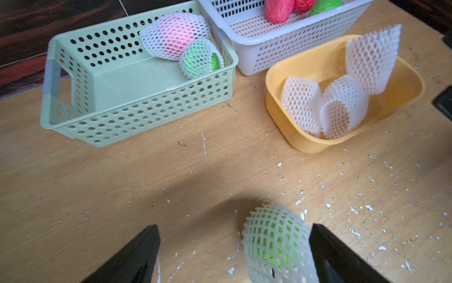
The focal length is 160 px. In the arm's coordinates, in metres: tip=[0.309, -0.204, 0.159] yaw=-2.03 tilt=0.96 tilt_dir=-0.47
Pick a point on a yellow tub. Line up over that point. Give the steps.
Yellow tub: pixel (319, 64)
Spot straight below the gripper: (230, 233)
Error right in the picture ~ 0.183 m
Error up in the picture ~ 0.285 m
Picture right, in the arm's axes = (cos(yaw), sin(yaw)) = (cos(-2.03), sin(-2.03)) = (-0.443, -0.896)
Picture up, in the arm's axes = (-sin(yaw), cos(yaw)) = (0.896, -0.443)
Move = error right * picture right + error up * picture up = 0.183 * (-0.443, -0.896) + 0.285 * (0.896, -0.443) = (0.174, -0.290) m
Goal = tip + move = (0.309, -0.204) + (0.174, -0.290) = (0.483, -0.494) m
Length of the move = sqrt(0.174**2 + (-0.290)**2) = 0.338 m
Lined up before moving (within 0.02 m)? 0.338 >= 0.02, so no
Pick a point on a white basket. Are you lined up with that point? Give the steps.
White basket: pixel (264, 42)
Spot straight below the gripper: (230, 233)
Error right in the picture ~ 0.057 m
Error up in the picture ~ 0.258 m
Picture right, in the arm's axes = (cos(yaw), sin(yaw)) = (cos(-2.03), sin(-2.03)) = (-0.443, -0.896)
Picture up, in the arm's axes = (-sin(yaw), cos(yaw)) = (0.896, -0.443)
Move = error right * picture right + error up * picture up = 0.057 * (-0.443, -0.896) + 0.258 * (0.896, -0.443) = (0.206, -0.165) m
Goal = tip + move = (0.309, -0.204) + (0.206, -0.165) = (0.515, -0.369) m
Length of the move = sqrt(0.206**2 + (-0.165)**2) = 0.264 m
Lined up (within 0.02 m)? 0.264 >= 0.02, so no
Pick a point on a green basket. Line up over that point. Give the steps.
Green basket: pixel (132, 91)
Spot straight below the gripper: (230, 233)
Error right in the picture ~ -0.207 m
Error up in the picture ~ 0.249 m
Picture right, in the arm's axes = (cos(yaw), sin(yaw)) = (cos(-2.03), sin(-2.03)) = (-0.443, -0.896)
Picture up, in the arm's axes = (-sin(yaw), cos(yaw)) = (0.896, -0.443)
Move = error right * picture right + error up * picture up = -0.207 * (-0.443, -0.896) + 0.249 * (0.896, -0.443) = (0.315, 0.075) m
Goal = tip + move = (0.309, -0.204) + (0.315, 0.075) = (0.624, -0.129) m
Length of the move = sqrt(0.315**2 + 0.075**2) = 0.324 m
Lined up before moving (within 0.02 m)? 0.324 >= 0.02, so no
